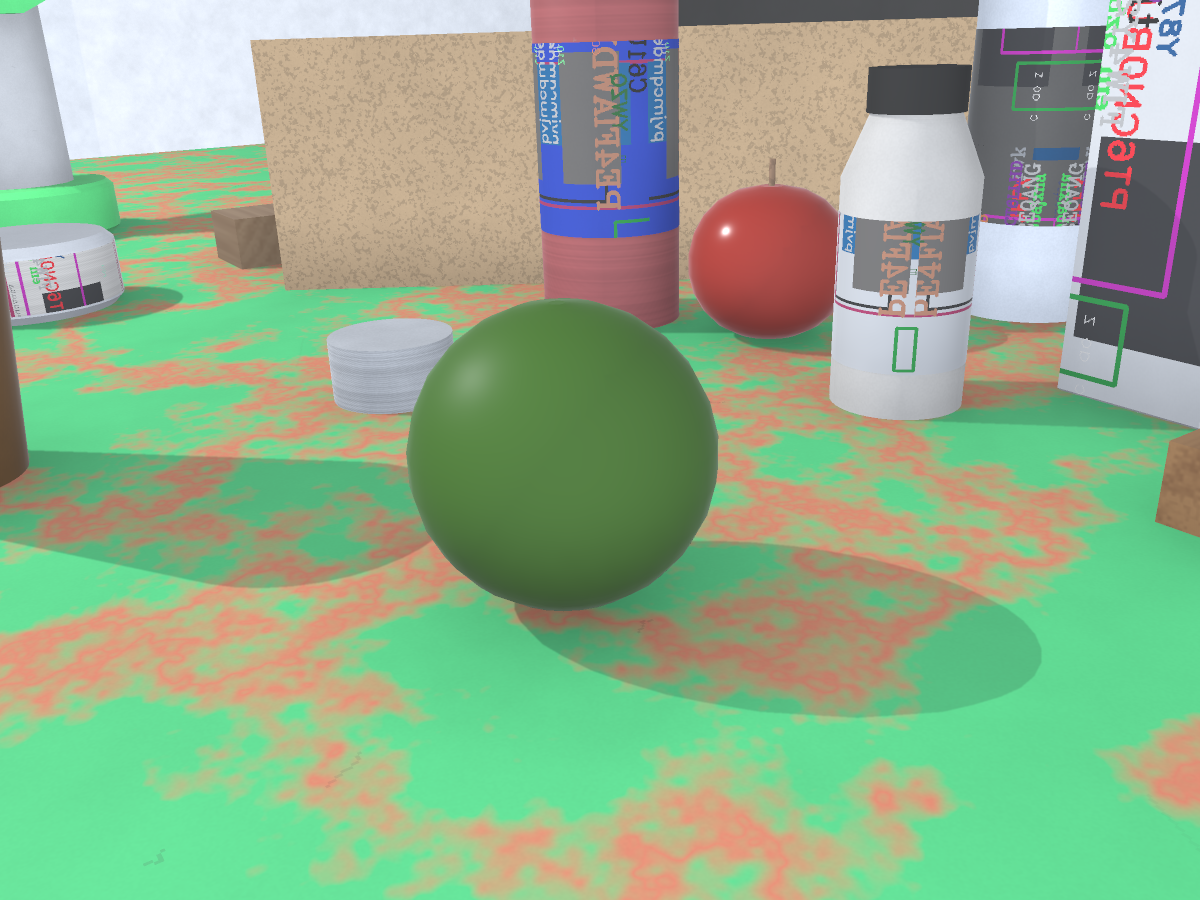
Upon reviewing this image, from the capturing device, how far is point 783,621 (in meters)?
0.23

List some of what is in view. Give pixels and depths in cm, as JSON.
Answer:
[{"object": "cylinder", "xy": [385, 362], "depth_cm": 35.2}, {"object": "bottle", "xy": [907, 247], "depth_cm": 31.8}]

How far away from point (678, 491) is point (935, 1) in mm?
953

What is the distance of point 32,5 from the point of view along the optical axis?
0.66 metres

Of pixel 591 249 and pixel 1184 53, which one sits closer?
pixel 1184 53

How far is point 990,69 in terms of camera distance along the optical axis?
0.42m

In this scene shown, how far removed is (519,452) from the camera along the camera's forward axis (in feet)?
0.64

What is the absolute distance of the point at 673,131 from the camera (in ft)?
1.42

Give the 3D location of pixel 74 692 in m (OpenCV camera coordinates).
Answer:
(-0.104, 0.048, 0.208)

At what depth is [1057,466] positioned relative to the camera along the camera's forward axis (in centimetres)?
29.9

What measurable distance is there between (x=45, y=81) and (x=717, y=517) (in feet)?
2.06

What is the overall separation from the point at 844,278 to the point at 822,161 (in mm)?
203

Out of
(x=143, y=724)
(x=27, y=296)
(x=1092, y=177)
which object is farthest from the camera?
(x=27, y=296)

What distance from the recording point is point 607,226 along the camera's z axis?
16.93 inches

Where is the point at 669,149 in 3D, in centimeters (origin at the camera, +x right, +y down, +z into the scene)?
(2.8, -12.3, 43.2)

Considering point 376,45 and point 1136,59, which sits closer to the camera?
point 1136,59

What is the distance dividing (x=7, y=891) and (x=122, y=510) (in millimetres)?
146

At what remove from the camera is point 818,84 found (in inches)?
19.83
